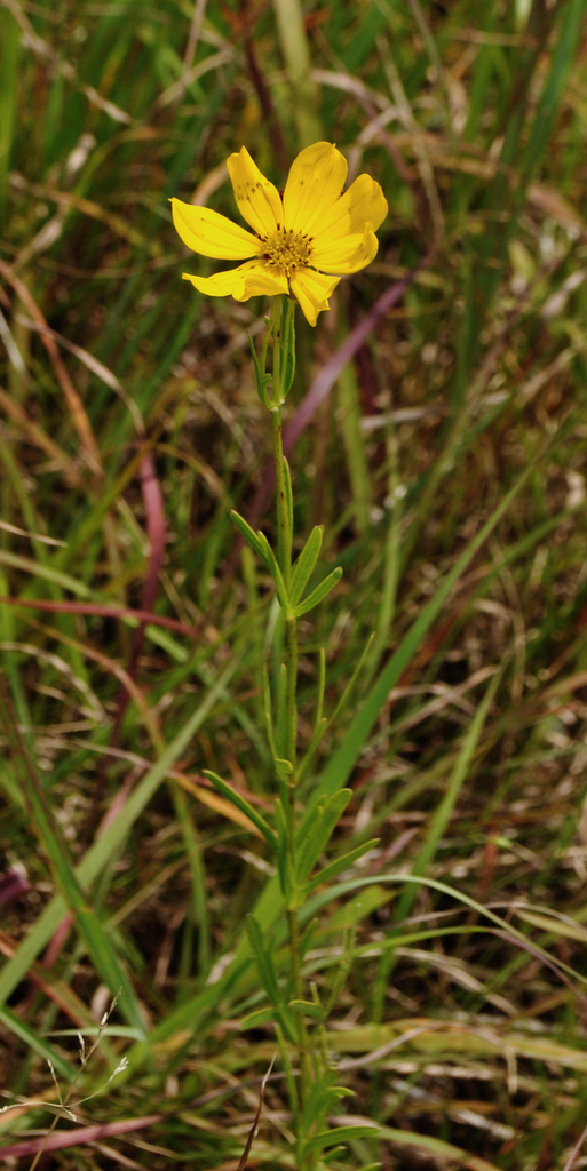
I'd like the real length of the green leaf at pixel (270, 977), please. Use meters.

About 0.035 meters

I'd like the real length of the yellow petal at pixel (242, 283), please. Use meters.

About 0.021 meters

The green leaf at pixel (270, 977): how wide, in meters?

About 0.004 meters

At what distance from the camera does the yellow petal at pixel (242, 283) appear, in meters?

About 0.308 meters

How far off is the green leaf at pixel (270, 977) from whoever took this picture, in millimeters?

About 367 millimeters

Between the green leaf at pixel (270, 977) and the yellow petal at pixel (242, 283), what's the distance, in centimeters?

About 17.7 centimeters

